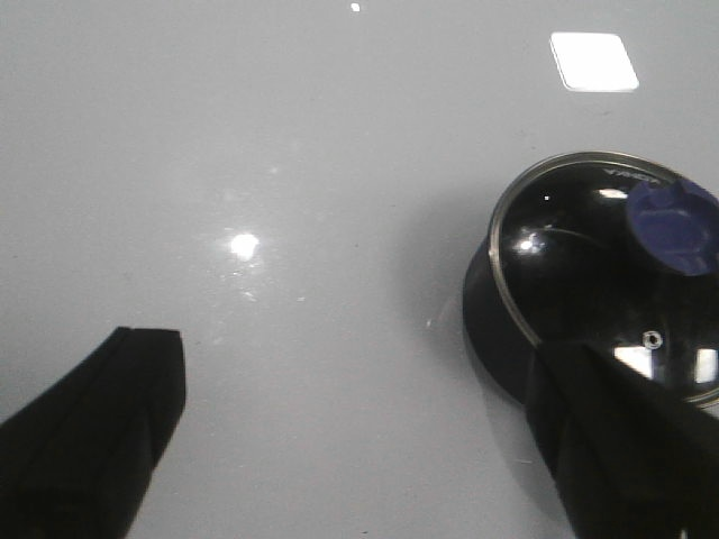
Q: I'd like the distance from the camera to the point at (602, 106).
A: 107.6 centimeters
B: 457.6 centimeters
C: 221.9 centimeters
D: 52.2 centimeters
A: D
Q: How far back from the lens is the point at (597, 208)?
A: 36.7 centimeters
B: 22.5 centimeters
C: 59.7 centimeters
D: 13.8 centimeters
A: A
Q: Distance of the point at (262, 340) from the lens?
A: 17.9 centimeters
B: 37.6 centimeters
A: B
